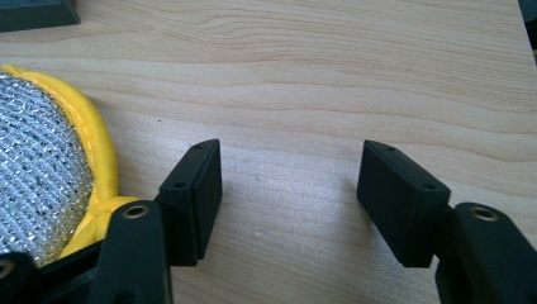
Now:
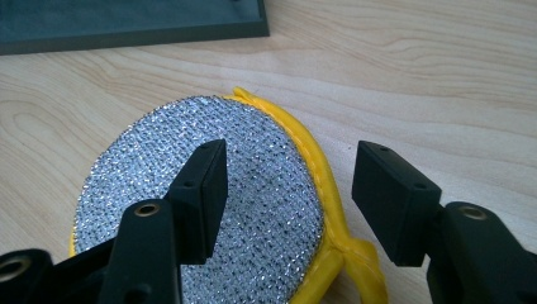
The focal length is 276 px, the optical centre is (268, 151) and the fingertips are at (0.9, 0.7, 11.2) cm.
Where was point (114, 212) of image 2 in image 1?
out of view
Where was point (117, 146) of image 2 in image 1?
out of view
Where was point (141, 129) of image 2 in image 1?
out of view
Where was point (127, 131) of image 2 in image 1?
out of view
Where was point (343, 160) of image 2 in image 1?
[151, 132]
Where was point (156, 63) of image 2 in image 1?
out of view
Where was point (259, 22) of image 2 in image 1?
[56, 5]
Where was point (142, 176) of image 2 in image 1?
out of view
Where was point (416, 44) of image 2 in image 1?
[230, 21]
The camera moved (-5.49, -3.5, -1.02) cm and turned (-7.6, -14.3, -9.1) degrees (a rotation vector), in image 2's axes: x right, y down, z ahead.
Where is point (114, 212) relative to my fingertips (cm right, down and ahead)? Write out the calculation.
Same point in image 1: out of view, so can't triangulate
Depth by eye ≈ 11.7 cm
Right of the camera = (x - centre x) × depth / focal length = (114 - 268) × 11.7 / 276 = -6.5 cm
Down from the camera = (y - centre y) × depth / focal length = (212 - 151) × 11.7 / 276 = 2.6 cm
From the fingertips = (right, down, depth) - fingertips = (-6.5, 2.6, 11.7) - (0.9, 0.7, 11.2) = (-7.4, 1.9, 0.5) cm
Is that point where the fingertips would close? no
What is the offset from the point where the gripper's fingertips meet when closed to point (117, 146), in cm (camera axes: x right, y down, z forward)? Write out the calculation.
Same point in image 1: out of view, so can't triangulate
Depth by eye ≈ 13.1 cm
Right of the camera = (x - centre x) × depth / focal length = (117 - 268) × 13.1 / 276 = -7.2 cm
Down from the camera = (y - centre y) × depth / focal length = (146 - 151) × 13.1 / 276 = -0.2 cm
From the fingertips = (right, down, depth) - fingertips = (-7.2, -0.2, 13.1) - (0.9, 0.7, 11.2) = (-8.1, -0.9, 1.9) cm
Is that point where the fingertips would close? no
